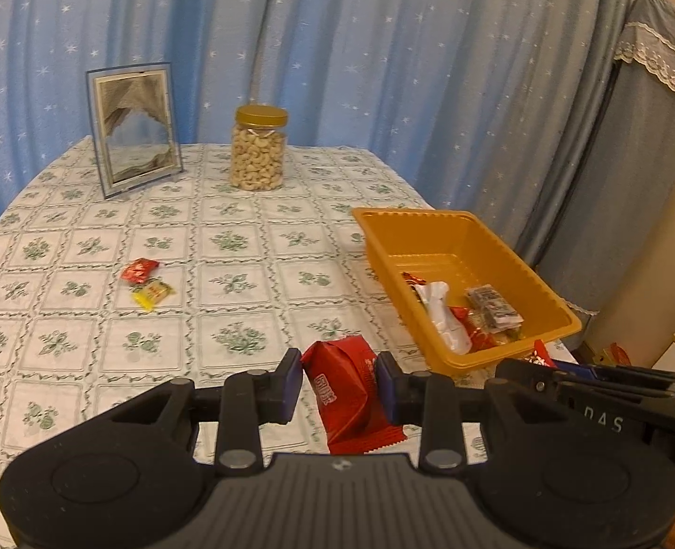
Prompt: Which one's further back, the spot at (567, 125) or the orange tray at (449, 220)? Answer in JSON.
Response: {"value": "spot at (567, 125)"}

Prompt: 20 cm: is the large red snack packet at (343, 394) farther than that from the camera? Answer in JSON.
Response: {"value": false}

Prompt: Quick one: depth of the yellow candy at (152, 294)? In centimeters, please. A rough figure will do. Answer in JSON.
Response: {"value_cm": 35}

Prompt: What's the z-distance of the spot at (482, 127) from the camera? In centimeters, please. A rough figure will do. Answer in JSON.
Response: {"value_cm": 104}

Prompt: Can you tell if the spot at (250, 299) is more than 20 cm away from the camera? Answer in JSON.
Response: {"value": true}

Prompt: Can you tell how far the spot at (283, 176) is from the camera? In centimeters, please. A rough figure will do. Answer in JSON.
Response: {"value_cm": 67}

